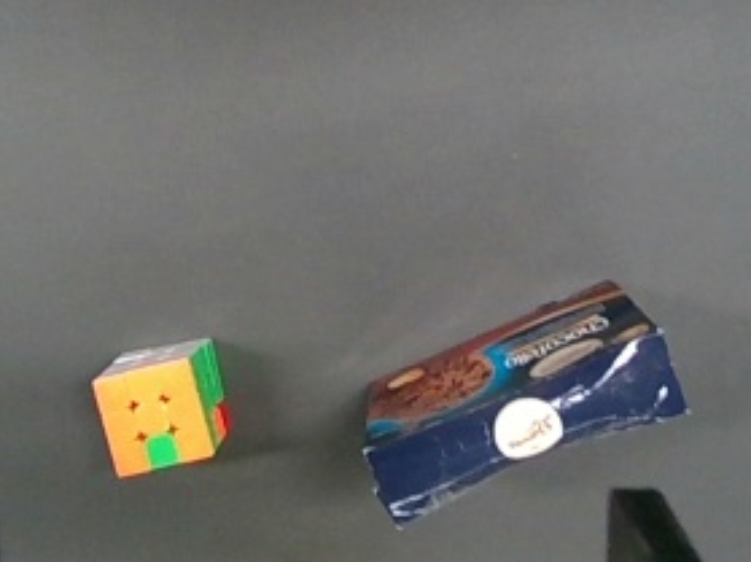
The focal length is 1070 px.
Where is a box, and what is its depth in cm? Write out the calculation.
Location: (580, 367)
Endpoints: (366, 456), (664, 339)
Apparent size = √((664 − 366)² + (456 − 339)²) = 320 px
Real size ≈ 15.2 cm
Distance from the camera = focal length × real size / apparent size = 1070 × 15.2 / 320 = 50.8 cm
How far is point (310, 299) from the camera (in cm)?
62.2
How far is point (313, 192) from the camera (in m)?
0.619
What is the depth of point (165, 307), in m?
0.623
